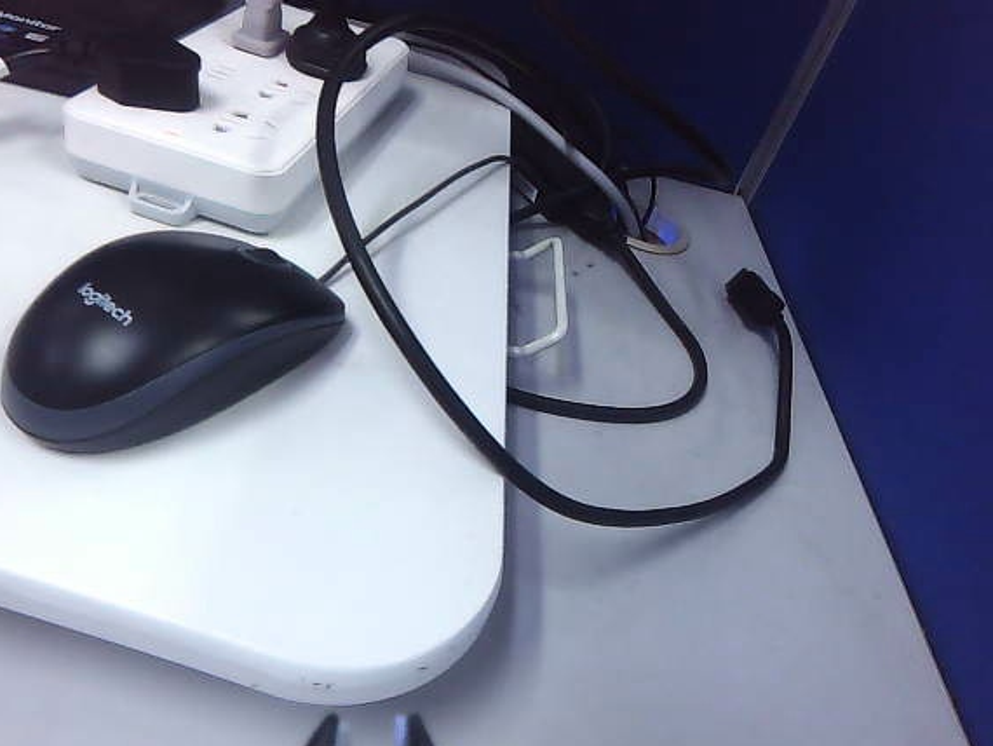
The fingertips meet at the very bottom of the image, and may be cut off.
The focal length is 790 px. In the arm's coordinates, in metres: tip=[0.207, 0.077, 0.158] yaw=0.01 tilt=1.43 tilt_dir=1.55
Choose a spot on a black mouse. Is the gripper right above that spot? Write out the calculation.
Black mouse: pixel (164, 340)
Going straight down, the gripper lands: below the picture
Error right in the picture ~ -0.063 m
Error up in the picture ~ 0.128 m
Picture right, in the arm's axes = (cos(yaw), sin(yaw)) = (cos(0.01), sin(0.01)) = (1.000, 0.010)
Picture up, in the arm's axes = (-sin(yaw), cos(yaw)) = (-0.010, 1.000)
Move = error right * picture right + error up * picture up = -0.063 * (1.000, 0.010) + 0.128 * (-0.010, 1.000) = (-0.064, 0.127) m
New position = tip + move = (0.207, 0.077) + (-0.064, 0.127) = (0.143, 0.204) m
Length of the move = sqrt((-0.064)**2 + 0.127**2) = 0.142 m
Lined up (within 0.02 m)? 0.142 >= 0.02, so no
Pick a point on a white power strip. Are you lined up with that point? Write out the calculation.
White power strip: pixel (234, 103)
Going straight down, the gripper lands: below the picture
Error right in the picture ~ -0.079 m
Error up in the picture ~ 0.287 m
Picture right, in the arm's axes = (cos(yaw), sin(yaw)) = (cos(0.01), sin(0.01)) = (1.000, 0.010)
Picture up, in the arm's axes = (-sin(yaw), cos(yaw)) = (-0.010, 1.000)
Move = error right * picture right + error up * picture up = -0.079 * (1.000, 0.010) + 0.287 * (-0.010, 1.000) = (-0.082, 0.286) m
New position = tip + move = (0.207, 0.077) + (-0.082, 0.286) = (0.125, 0.363) m
Length of the move = sqrt((-0.082)**2 + 0.286**2) = 0.298 m
Lined up (within 0.02 m)? 0.298 >= 0.02, so no
